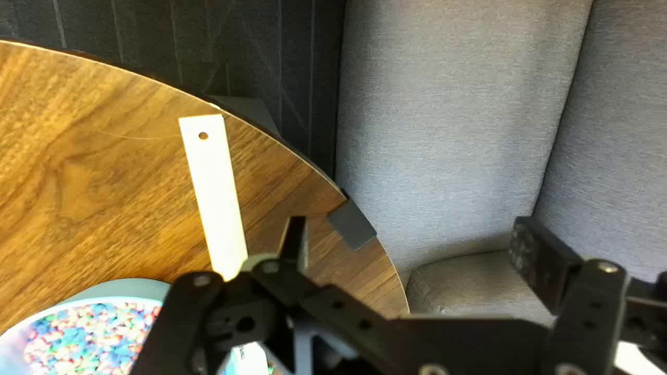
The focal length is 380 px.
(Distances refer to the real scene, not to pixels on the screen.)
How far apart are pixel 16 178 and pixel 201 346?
0.26 metres

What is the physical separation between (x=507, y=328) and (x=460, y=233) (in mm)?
785

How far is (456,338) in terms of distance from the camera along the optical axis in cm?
8.8

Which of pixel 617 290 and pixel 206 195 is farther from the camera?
pixel 206 195

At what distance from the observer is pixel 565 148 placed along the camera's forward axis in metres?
0.78

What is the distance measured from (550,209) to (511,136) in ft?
0.63

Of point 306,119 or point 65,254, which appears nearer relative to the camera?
point 65,254

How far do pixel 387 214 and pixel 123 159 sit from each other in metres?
0.57

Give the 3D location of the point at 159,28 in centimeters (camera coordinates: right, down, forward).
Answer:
(-39.6, -36.1, 85.8)

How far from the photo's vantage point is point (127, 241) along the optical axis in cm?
30.2

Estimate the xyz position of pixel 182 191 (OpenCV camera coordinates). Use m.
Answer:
(-0.119, 0.002, 0.295)

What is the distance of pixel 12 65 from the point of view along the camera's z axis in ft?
0.76

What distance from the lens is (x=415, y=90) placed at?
2.241 ft

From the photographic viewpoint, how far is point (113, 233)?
0.30 metres

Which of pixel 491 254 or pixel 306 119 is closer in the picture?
pixel 491 254

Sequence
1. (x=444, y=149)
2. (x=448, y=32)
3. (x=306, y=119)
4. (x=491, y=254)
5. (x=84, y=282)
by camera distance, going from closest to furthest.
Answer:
(x=84, y=282)
(x=448, y=32)
(x=444, y=149)
(x=491, y=254)
(x=306, y=119)

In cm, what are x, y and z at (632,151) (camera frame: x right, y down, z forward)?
(51.6, -6.6, 66.8)

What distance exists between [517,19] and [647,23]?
200 millimetres

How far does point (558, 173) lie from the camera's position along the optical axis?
0.80 m

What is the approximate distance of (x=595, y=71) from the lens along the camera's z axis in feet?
2.34

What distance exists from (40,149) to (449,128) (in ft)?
2.08

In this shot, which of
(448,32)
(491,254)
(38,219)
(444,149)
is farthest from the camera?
(491,254)

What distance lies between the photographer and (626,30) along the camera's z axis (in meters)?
0.66
